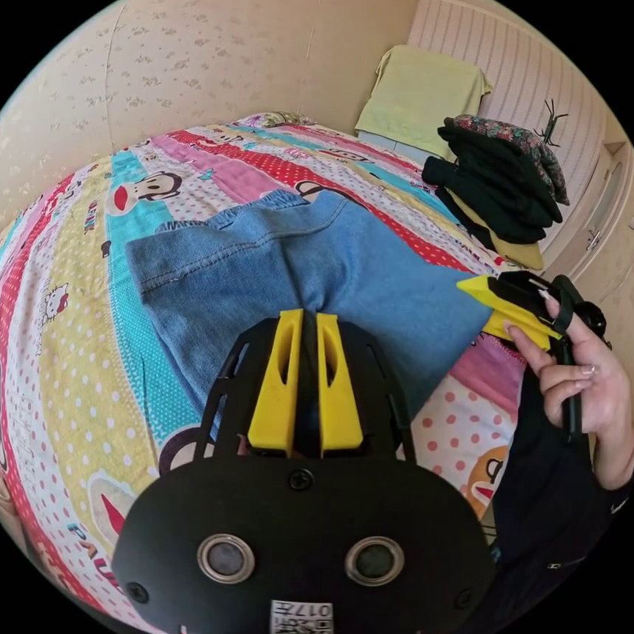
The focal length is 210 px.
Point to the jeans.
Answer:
[307,269]

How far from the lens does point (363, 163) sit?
705mm

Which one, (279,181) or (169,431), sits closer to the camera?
(169,431)

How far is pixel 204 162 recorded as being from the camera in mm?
499

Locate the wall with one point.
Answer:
(212, 56)

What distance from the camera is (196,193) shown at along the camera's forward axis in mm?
359

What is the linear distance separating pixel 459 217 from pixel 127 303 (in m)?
0.868

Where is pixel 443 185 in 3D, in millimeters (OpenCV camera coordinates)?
(479, -491, 601)

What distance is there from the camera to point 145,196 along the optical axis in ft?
1.050

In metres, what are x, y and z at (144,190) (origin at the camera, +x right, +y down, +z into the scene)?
(-0.408, -0.305, 0.332)

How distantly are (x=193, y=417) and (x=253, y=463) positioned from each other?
0.422 feet

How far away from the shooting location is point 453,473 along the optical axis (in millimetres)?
136

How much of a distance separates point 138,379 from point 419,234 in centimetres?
52.5

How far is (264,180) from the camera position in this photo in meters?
0.433

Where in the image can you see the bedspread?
(86,341)

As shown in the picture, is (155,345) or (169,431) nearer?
(169,431)

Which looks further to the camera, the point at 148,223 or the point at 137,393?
the point at 148,223

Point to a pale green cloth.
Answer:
(424, 89)

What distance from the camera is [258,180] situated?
16.92 inches

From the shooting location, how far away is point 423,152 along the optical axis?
159.1 cm

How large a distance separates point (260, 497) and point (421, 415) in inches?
7.00
